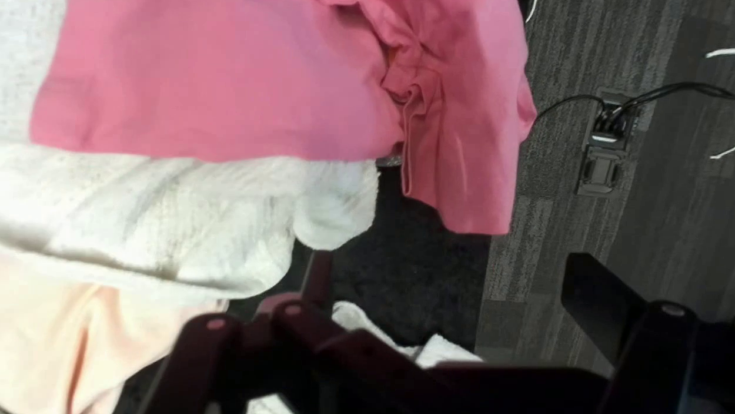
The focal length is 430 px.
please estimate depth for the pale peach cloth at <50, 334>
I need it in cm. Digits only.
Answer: 25
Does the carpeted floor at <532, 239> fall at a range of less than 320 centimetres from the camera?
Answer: Yes.
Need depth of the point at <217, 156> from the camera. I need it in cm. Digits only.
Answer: 19
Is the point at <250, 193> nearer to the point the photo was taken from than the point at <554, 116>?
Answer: Yes.
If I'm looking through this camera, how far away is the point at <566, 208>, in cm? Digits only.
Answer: 144
